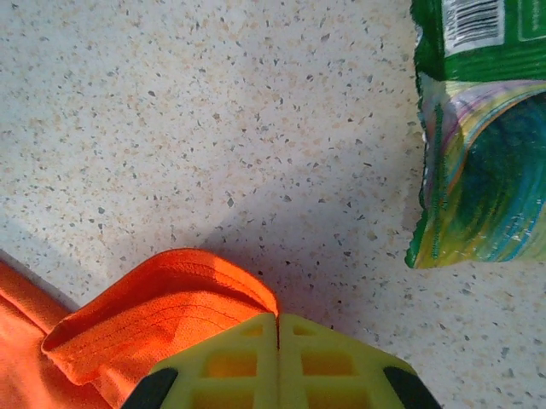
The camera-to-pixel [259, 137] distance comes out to 0.156 m.
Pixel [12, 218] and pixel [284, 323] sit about 0.205 m from each other.
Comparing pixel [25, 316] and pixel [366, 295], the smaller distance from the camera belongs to pixel [366, 295].
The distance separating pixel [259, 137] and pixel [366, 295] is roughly 0.086 m.
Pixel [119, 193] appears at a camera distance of 0.180 m.
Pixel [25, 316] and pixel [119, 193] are 0.094 m apart.
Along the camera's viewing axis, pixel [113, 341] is 0.157 m out.
